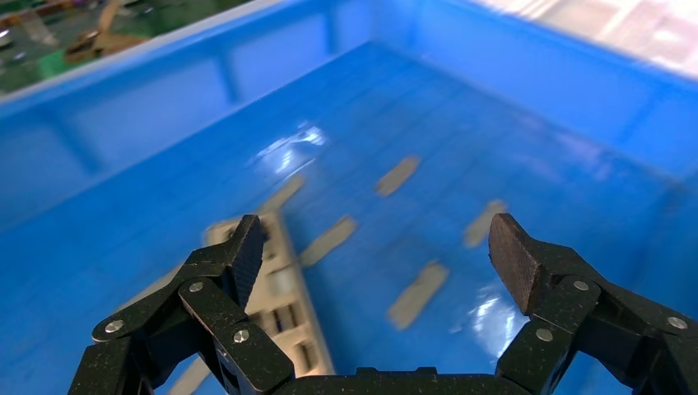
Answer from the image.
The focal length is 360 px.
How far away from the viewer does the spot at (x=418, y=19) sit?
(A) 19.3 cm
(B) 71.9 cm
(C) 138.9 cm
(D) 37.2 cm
D
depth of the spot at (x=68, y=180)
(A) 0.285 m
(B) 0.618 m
A
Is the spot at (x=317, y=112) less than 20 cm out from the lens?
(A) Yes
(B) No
B
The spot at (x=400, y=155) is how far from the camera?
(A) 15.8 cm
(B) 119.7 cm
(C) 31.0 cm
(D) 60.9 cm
C
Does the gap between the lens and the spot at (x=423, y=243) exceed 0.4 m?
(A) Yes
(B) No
B
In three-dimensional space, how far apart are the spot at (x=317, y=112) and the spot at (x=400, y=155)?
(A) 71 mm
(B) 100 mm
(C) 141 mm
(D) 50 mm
B
